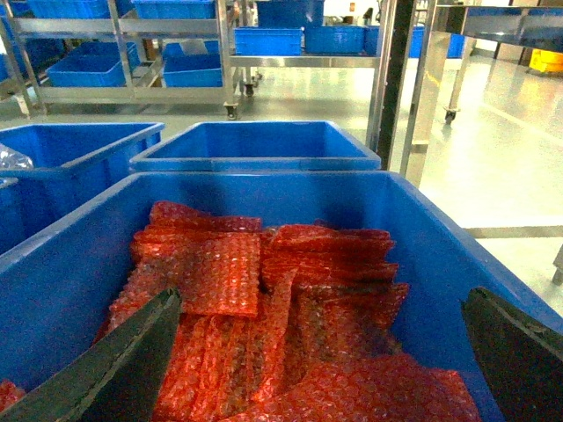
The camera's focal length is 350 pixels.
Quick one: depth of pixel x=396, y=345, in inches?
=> 14 inches
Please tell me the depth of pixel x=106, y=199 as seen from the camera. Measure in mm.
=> 361 millimeters
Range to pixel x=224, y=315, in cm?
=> 31 centimeters
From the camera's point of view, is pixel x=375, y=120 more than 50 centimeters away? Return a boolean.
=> true
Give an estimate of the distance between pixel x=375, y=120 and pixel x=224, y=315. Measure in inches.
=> 22 inches
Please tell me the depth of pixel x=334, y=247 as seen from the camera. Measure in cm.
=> 39 centimeters
